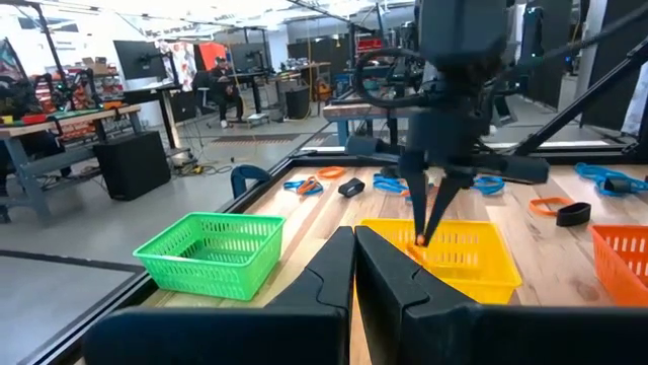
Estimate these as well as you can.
The spot at (263, 294) has a depth from the camera of 1.2 feet.
The distance between the lens and the spot at (579, 214) is 1.4 feet.
A string stretched from the spot at (191, 197) to the spot at (192, 179) would measure 1.9 feet.
